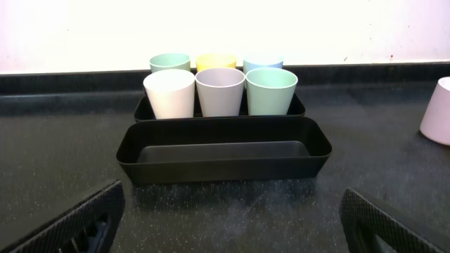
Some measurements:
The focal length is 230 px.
what's the real distance the pink cup at column 439, row 109 to the empty black tray at column 225, row 169
[cm]
33.3 cm
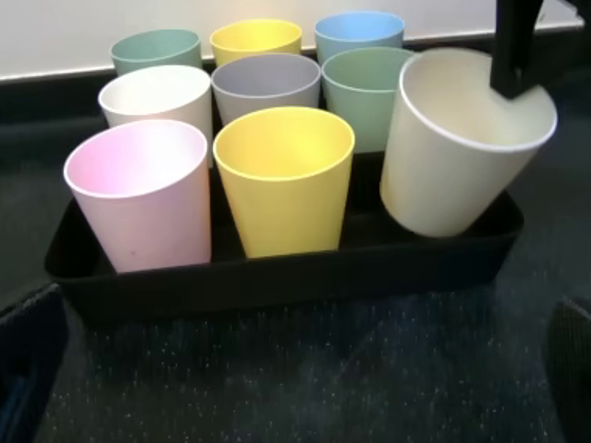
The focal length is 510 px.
what's the real distance the tilted white cup at column 461, row 149 to the tray at column 257, row 283
[cm]
12.5 cm
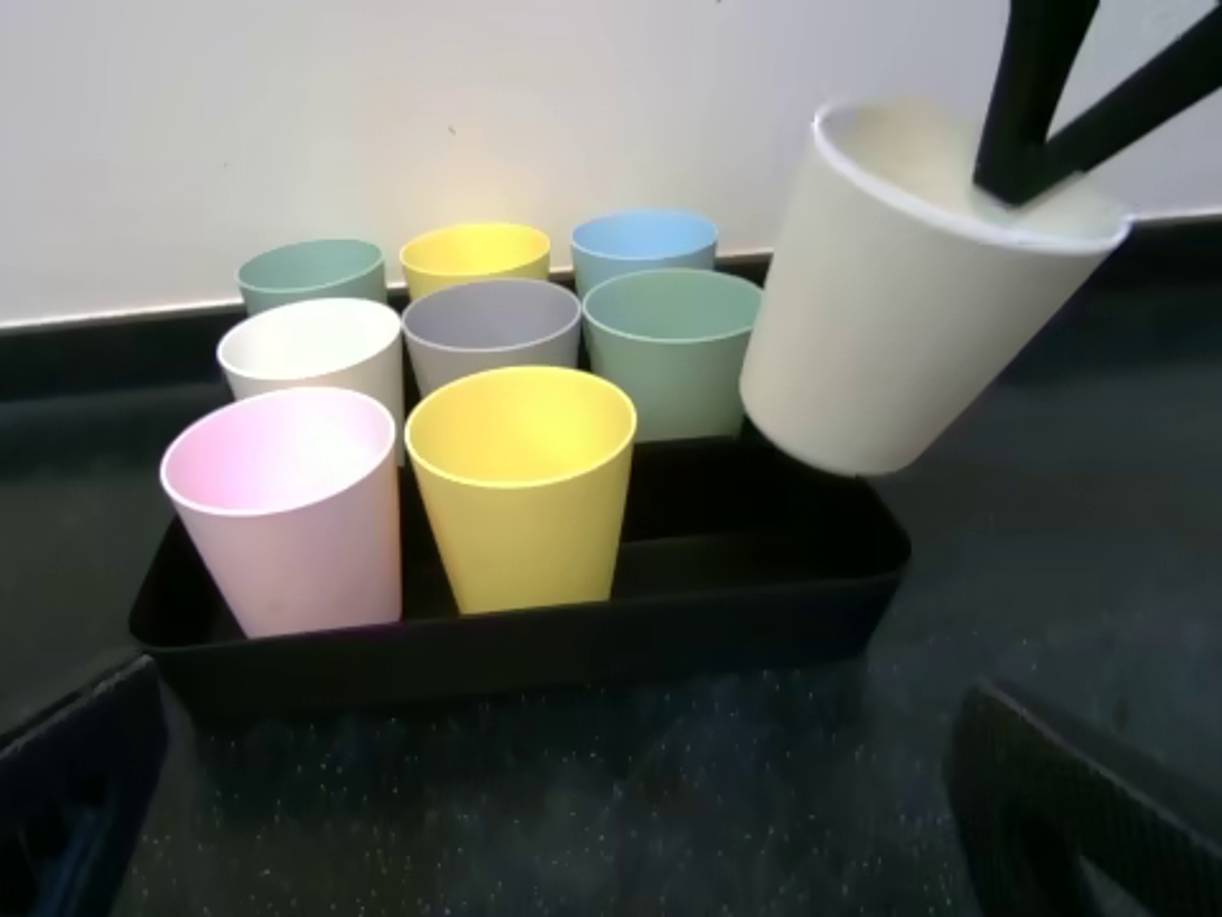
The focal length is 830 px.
what's the real distance the white cup at column 912, row 281 to the green cup at column 670, row 345
[cm]
13.0 cm
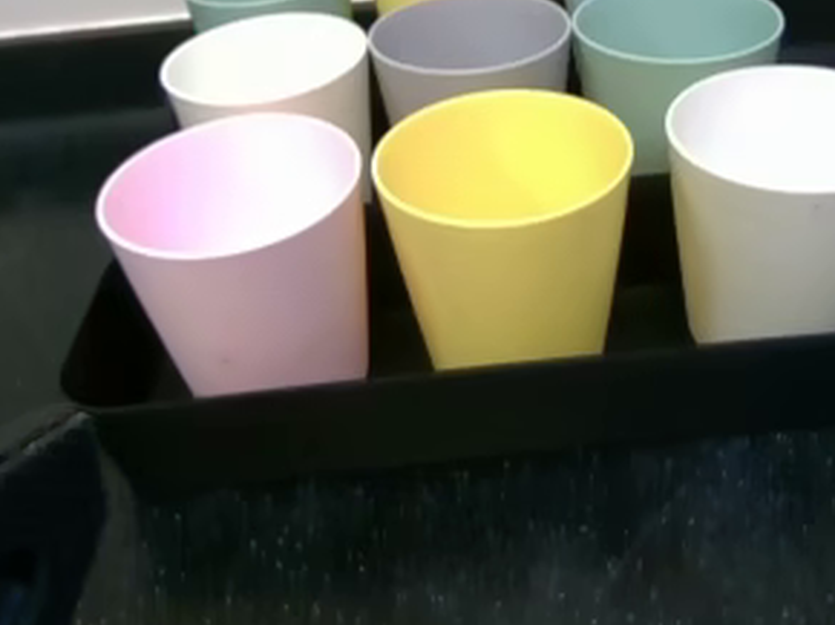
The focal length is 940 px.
what's the real distance the white cup at column 801, row 197 to the pink cup at column 243, row 252
[cm]
14.4 cm
